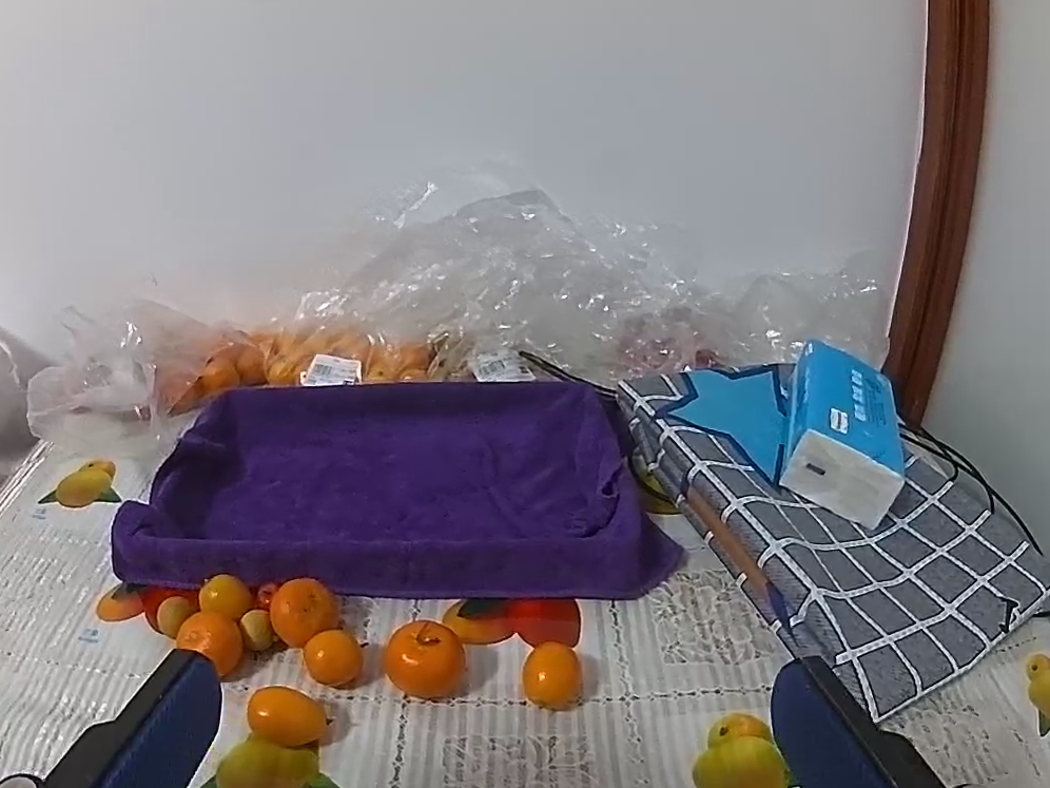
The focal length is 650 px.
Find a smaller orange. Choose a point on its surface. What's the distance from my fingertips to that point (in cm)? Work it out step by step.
Where the fingertips would meet: at (502, 651), depth ≈ 12.9 cm
Smaller orange: at (550, 679), depth ≈ 32.6 cm
Forward = object depth − fingertip depth = 32.6 − 12.9 = 19.7 cm
Right of the fingertips ≈ 2.7 cm
Down from the fingertips ≈ 7.1 cm
Straight-line distance = √(forward² + right² + down²) = √(19.7² + 2.7² + 7.1²) = 21.1 cm
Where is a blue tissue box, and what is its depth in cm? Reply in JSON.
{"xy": [843, 456], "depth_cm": 40.8}
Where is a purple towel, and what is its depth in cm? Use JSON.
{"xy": [392, 489], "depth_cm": 48.7}
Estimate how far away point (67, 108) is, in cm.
52.7
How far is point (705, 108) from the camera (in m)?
0.557
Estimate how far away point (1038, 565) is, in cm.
34.9
